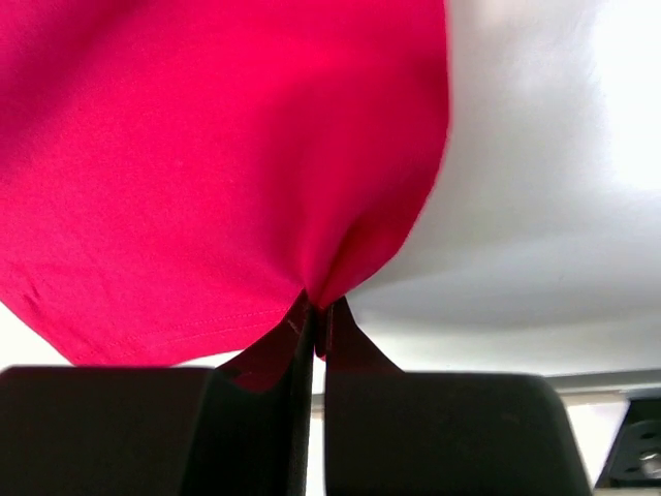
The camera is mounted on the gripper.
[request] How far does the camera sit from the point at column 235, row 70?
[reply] About 9.7 cm.
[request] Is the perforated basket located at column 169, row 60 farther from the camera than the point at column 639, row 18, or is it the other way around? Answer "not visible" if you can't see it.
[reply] not visible
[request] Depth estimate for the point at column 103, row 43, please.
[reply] About 9.5 cm.
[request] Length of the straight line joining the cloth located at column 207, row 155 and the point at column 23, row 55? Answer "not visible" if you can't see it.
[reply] About 4.8 cm.
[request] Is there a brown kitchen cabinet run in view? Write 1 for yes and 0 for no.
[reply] 0
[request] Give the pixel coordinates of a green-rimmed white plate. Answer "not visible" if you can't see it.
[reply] not visible
